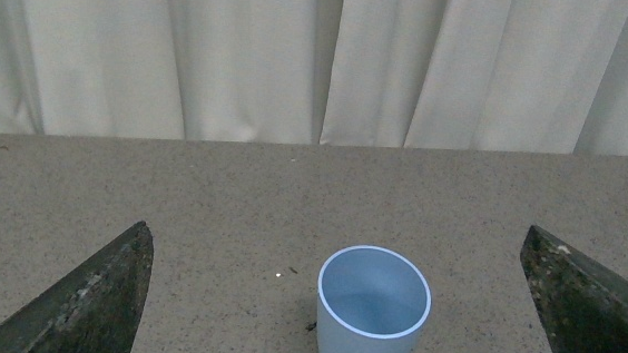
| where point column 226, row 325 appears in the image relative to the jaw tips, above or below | below |
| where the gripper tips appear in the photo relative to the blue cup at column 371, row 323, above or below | above |
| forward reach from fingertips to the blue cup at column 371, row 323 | 7 inches |
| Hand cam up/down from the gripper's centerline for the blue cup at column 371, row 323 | down |
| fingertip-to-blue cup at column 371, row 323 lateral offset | 2 inches to the right |
